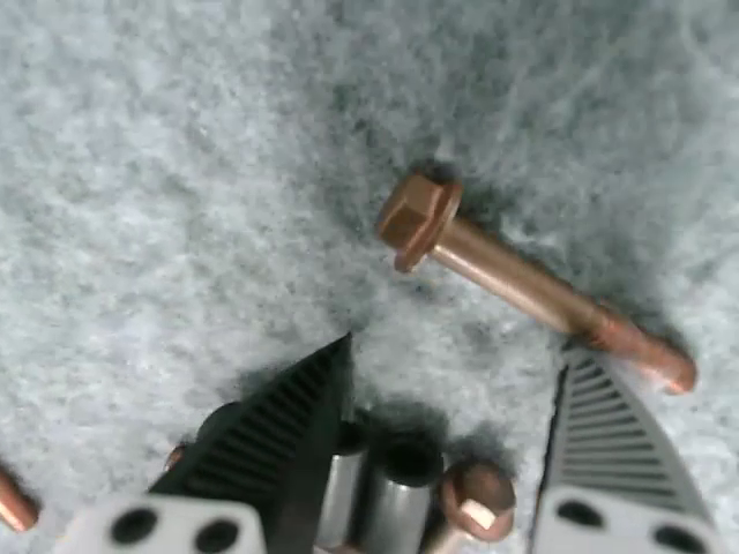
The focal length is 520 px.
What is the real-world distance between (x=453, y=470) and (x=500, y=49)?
0.099 m

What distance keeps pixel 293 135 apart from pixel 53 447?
125mm

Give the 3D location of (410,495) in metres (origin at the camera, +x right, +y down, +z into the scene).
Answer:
(0.010, 0.053, 0.125)

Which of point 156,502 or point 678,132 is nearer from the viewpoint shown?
point 156,502

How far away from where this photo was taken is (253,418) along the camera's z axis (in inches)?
3.73

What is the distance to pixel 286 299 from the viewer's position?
12.1 centimetres

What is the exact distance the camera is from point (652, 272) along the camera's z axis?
4.18 inches

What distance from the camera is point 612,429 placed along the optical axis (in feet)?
0.317

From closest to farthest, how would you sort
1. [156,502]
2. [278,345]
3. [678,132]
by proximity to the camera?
[156,502] < [678,132] < [278,345]

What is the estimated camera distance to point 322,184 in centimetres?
10.7

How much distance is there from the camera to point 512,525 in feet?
0.430

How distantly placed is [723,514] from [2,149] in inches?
7.60

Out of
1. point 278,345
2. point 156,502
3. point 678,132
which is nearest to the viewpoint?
point 156,502

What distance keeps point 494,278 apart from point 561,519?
45mm

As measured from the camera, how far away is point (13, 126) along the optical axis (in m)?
0.112

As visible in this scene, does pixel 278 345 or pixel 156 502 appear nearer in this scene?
pixel 156 502

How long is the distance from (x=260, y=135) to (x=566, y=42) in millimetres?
59

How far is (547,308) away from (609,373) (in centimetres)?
1.9

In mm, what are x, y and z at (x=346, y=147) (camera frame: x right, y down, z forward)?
(-4, -26, 103)

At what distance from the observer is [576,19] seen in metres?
0.088

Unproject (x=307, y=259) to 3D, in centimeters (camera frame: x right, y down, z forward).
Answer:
(-1.4, -0.4, 11.6)

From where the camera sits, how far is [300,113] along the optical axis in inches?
4.00

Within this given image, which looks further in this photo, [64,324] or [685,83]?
[64,324]
